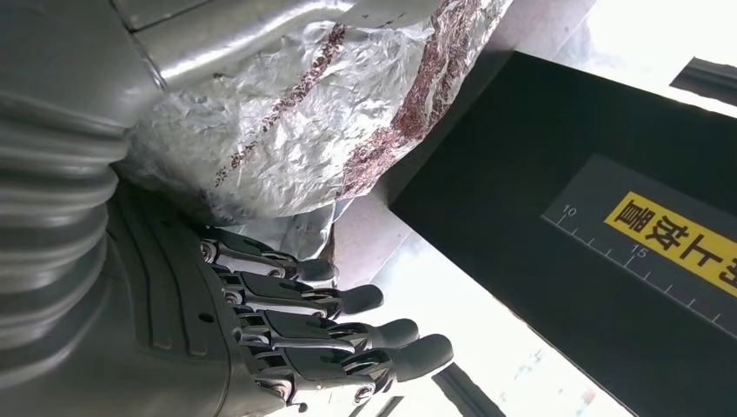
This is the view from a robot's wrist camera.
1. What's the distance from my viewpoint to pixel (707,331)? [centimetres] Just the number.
15.1
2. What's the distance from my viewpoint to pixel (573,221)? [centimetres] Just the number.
19.2
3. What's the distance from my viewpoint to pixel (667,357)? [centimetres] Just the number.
15.5
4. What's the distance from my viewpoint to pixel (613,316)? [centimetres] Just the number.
17.0
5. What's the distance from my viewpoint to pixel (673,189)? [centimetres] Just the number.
17.3
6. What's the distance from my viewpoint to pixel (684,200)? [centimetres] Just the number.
17.0
